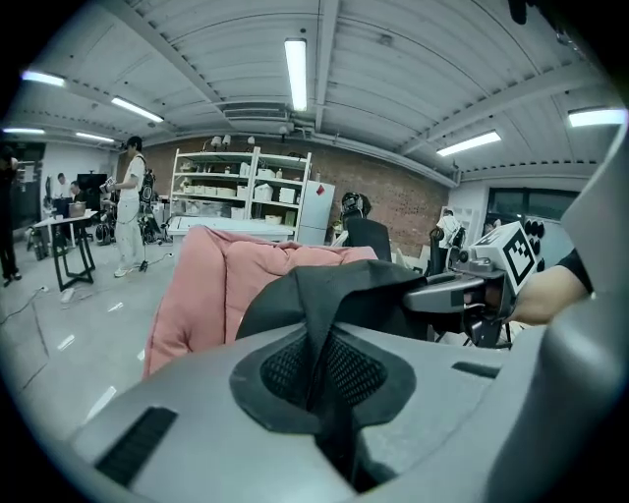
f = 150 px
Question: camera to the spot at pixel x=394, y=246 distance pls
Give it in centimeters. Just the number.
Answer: 366.5

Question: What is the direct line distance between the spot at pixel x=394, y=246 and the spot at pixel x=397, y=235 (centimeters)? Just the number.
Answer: 29.7

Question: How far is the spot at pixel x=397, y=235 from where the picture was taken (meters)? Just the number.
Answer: 3.590

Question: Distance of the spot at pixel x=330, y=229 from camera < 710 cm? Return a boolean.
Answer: True

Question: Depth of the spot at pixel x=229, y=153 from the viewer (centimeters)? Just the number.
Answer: 234.7

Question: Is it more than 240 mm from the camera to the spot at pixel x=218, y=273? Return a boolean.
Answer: True

